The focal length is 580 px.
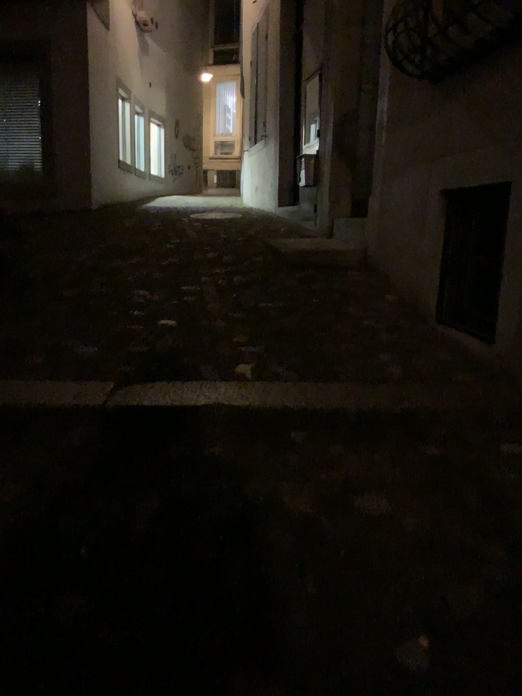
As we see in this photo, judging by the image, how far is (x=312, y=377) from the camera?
2490mm

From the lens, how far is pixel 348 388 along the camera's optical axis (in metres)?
2.37

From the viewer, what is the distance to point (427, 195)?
3346mm

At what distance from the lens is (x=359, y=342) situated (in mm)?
2938

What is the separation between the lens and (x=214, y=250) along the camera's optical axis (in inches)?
191

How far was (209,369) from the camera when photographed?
8.28 ft

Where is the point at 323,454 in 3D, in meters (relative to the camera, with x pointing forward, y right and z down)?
(2.05, 0.23, 0.40)

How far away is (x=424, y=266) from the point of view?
3412mm

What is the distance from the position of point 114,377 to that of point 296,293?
5.37ft

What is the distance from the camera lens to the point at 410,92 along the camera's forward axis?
11.7 feet

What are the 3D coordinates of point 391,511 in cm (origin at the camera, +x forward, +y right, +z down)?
(178, 41, 53)

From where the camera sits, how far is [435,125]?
3223 mm

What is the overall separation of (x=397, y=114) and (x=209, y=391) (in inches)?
98.1

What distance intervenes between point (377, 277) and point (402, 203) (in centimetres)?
63

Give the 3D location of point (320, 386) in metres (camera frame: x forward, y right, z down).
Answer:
(2.36, 0.25, 0.19)
